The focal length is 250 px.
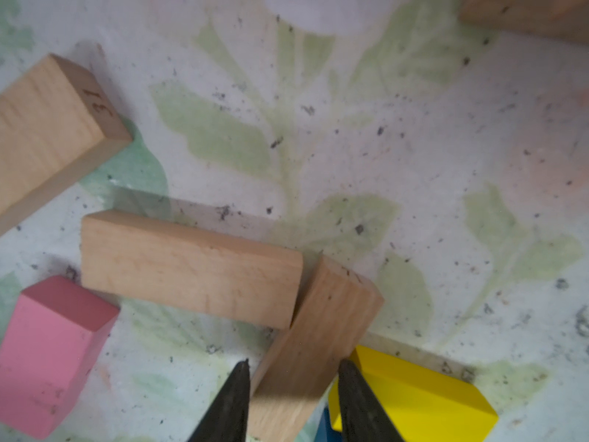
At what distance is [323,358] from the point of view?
92 mm

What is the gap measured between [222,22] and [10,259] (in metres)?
0.120

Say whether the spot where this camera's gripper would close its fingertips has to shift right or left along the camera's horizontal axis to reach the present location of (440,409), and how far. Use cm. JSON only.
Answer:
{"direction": "right", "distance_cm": 5.9}

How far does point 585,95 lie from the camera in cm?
8.7

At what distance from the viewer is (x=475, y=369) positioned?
10.9cm

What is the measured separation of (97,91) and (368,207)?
10.1 centimetres

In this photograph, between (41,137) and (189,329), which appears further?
(189,329)

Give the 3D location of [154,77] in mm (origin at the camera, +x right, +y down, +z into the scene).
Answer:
(-48, -46, 87)

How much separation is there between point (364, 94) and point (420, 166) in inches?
1.25

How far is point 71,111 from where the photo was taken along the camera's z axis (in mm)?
75

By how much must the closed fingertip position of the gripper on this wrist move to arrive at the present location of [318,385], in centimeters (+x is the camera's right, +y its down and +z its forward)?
(1.1, 0.6, 0.3)

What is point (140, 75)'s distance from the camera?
0.086 m

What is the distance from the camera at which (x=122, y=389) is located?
113 millimetres

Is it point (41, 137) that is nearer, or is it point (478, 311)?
point (41, 137)

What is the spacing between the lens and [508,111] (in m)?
0.088

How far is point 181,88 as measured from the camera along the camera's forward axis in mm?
87

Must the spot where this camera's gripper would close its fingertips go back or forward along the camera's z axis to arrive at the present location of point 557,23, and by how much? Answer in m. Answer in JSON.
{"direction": "back", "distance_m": 0.022}

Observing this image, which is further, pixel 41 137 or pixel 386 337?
pixel 386 337

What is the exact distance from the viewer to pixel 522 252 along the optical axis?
0.321ft

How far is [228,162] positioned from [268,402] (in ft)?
0.294

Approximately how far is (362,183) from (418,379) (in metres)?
0.078

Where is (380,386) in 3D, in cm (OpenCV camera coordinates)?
(3.3, 6.0, 9.4)

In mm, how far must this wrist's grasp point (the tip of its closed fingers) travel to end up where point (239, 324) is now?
29

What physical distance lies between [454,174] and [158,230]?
0.108m

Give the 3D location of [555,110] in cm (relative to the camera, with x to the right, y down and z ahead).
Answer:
(9.0, -3.6, 8.8)
